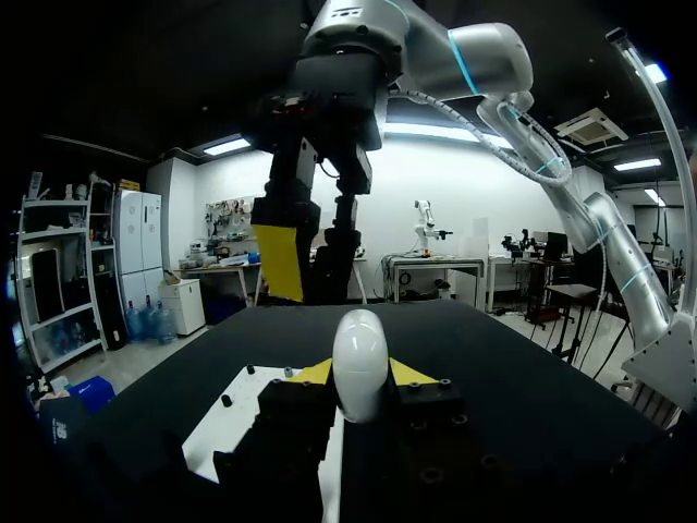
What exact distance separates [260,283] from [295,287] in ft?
9.080

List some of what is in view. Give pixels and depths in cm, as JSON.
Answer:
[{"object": "case", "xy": [359, 365], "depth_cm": 8.5}]

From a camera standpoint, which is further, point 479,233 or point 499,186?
point 499,186

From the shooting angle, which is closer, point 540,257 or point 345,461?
point 345,461

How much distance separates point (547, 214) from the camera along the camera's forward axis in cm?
296.6

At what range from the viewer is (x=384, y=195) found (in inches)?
117.28

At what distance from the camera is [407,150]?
2.924 metres

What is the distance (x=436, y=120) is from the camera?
8.047 feet

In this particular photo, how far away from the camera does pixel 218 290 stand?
2829 mm

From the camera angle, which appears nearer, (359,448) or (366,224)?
(359,448)

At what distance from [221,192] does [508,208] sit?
4475mm

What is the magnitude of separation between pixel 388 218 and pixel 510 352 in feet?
9.239

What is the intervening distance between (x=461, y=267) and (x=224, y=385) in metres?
2.619

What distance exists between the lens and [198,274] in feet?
8.944

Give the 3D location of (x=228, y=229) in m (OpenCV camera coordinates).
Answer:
(-2.045, -0.676, 2.968)

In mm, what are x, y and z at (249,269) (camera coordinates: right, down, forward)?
(-1534, -64, 2810)

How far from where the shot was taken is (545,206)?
2959mm

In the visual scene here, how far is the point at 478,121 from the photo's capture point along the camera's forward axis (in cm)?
238.1
